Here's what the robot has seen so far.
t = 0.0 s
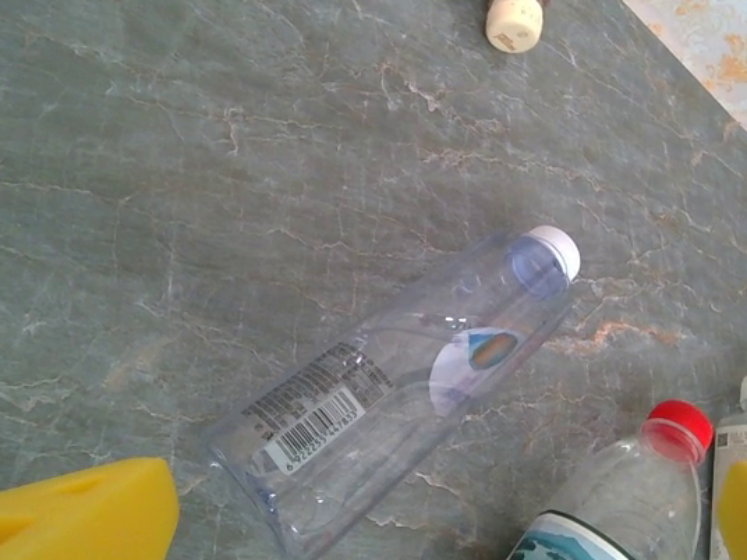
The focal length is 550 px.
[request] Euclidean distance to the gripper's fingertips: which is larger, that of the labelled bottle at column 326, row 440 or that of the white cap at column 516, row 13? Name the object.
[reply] The white cap.
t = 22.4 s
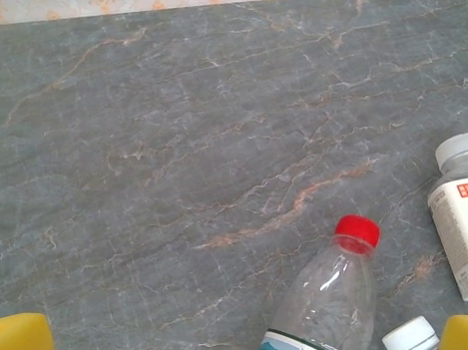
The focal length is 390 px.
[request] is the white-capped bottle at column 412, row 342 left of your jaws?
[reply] No.
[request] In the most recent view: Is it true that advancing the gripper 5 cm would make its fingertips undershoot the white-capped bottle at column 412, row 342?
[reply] Yes.
